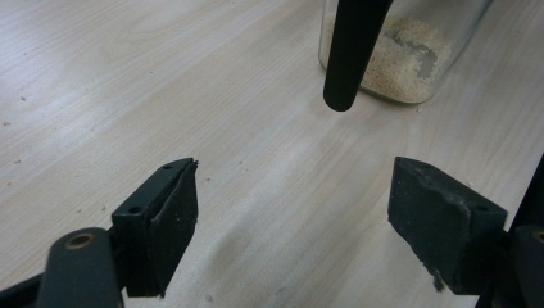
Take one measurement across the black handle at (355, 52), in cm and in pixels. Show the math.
Real span ≈ 1.7 cm
Edge pixels: (331, 43), (369, 57)
Span in pixels = √((369 - 331)² + (57 - 43)²) = 40 px
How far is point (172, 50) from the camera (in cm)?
19.7
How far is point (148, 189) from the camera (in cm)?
7.2
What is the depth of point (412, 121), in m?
0.155
